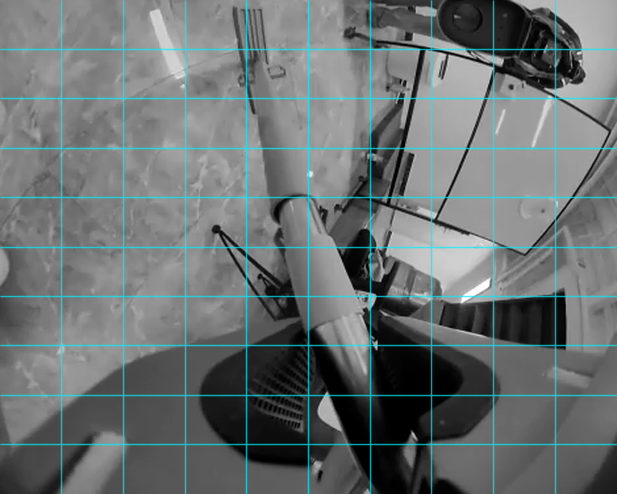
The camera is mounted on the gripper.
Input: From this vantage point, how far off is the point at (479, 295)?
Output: I'd say 3.01 m.
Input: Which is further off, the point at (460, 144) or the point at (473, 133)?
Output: The point at (460, 144) is further away.
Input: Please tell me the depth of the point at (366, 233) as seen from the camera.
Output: Around 0.96 m.
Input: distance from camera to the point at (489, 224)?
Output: Maybe 1.15 m.
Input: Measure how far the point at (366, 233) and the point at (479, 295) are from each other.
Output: They're about 3.79 m apart.
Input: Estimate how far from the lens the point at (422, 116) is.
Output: The camera is 1.75 m from the point at (422, 116).
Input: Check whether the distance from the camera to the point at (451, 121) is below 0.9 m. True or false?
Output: False.
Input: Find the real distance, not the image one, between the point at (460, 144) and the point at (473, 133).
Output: It comes to 1.28 m.
